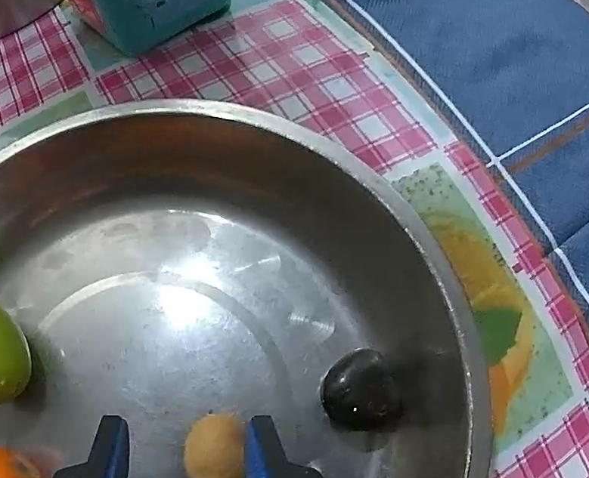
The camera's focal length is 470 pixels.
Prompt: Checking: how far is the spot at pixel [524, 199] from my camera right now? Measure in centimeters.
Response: 19.8 cm

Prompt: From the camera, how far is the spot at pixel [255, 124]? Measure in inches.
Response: 6.6 in

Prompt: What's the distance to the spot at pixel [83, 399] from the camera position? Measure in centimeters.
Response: 15.6 cm

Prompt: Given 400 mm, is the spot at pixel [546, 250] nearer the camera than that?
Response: yes

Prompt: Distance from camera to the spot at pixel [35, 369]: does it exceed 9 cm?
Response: yes

